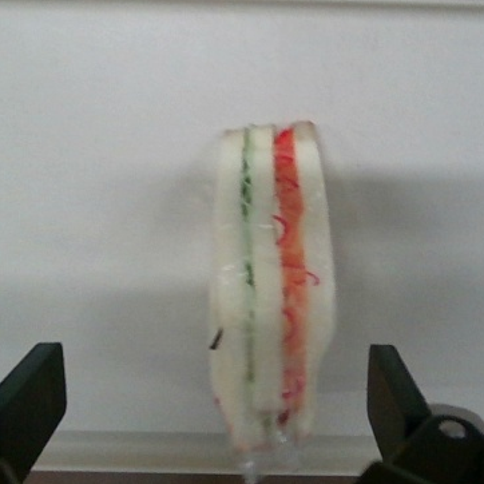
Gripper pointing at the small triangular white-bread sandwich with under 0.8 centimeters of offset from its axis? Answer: nope
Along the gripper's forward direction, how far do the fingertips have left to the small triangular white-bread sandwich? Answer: 5.5 centimeters
